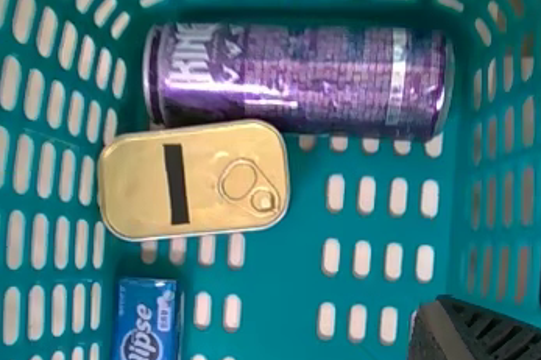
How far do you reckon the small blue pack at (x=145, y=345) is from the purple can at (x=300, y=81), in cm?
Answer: About 16.7 cm.
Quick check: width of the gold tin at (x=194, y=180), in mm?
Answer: About 56 mm.
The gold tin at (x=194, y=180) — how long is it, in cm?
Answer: About 9.9 cm.
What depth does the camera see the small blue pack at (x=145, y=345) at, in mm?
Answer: About 348 mm.
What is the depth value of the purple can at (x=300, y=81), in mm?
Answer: About 303 mm.
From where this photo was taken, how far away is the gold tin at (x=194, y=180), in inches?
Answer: About 12.5 in.
